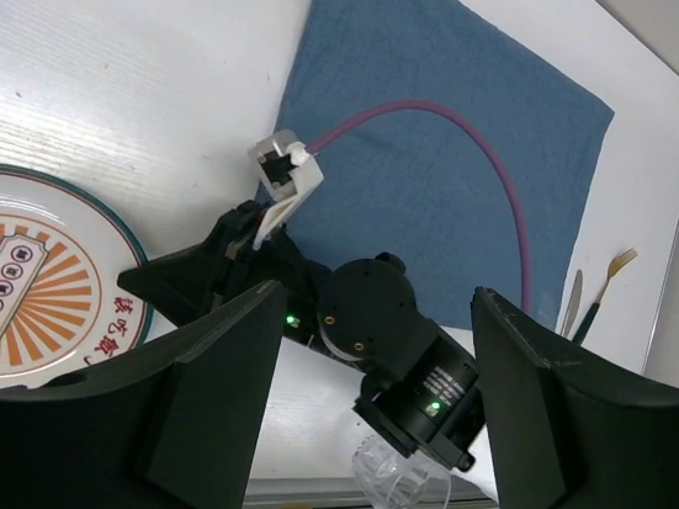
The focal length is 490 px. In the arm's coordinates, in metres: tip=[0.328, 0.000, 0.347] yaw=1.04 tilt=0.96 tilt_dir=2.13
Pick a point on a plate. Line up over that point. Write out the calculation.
Plate: at (67, 316)
Going straight down, the gripper lands at: (212, 244)
Offset right in the image: about -0.089 m
Offset up in the image: about -0.064 m
Image right, in the arm's axes = (cos(yaw), sin(yaw)) = (cos(1.04), sin(1.04)) = (0.506, 0.862)
Image up, in the arm's axes = (-sin(yaw), cos(yaw)) = (-0.862, 0.506)
Move = offset right * image right + offset up * image up = -0.089 * (0.506, 0.862) + (-0.064) * (-0.862, 0.506) = (0.010, -0.109) m
New position = tip + move = (0.328, 0.000) + (0.010, -0.109) = (0.338, -0.109) m
Distance to move = sqrt(0.010^2 + (-0.109)^2) = 0.109 m
Lined up before the move (within 0.02 m)? 0.109 >= 0.02, so no
